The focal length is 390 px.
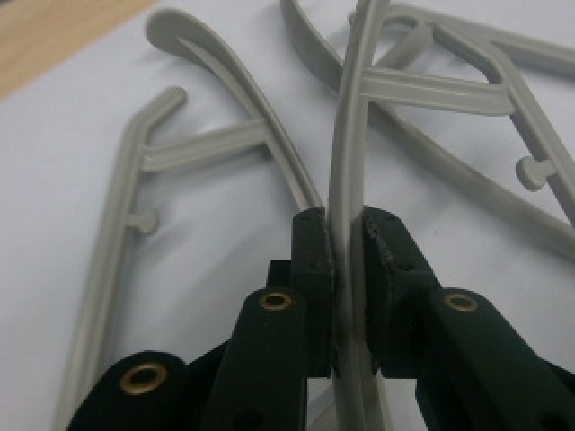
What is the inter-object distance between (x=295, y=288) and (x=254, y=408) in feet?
0.097

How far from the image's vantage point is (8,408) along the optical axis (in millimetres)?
135

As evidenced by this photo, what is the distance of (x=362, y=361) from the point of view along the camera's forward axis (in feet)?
0.282

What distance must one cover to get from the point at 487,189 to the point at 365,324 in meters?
0.089

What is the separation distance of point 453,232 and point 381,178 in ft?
0.114

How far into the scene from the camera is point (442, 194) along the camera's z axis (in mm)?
151

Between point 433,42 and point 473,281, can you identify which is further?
point 433,42

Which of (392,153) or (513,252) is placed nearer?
(513,252)

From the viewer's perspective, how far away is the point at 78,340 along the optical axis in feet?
0.455

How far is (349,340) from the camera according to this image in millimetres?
86

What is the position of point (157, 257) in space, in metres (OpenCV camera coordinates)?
(-0.050, 0.016, 0.151)

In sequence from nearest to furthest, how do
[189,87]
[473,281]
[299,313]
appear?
[299,313]
[473,281]
[189,87]

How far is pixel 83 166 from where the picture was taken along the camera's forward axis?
17.1 cm

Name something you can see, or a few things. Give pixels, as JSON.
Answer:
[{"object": "held hanger", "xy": [349, 162]}]

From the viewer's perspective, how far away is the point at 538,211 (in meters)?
0.138

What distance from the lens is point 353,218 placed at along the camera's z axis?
0.095 metres

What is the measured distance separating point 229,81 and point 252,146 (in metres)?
0.031

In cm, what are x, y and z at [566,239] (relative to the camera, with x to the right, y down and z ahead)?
(10.0, 0.9, 13.4)
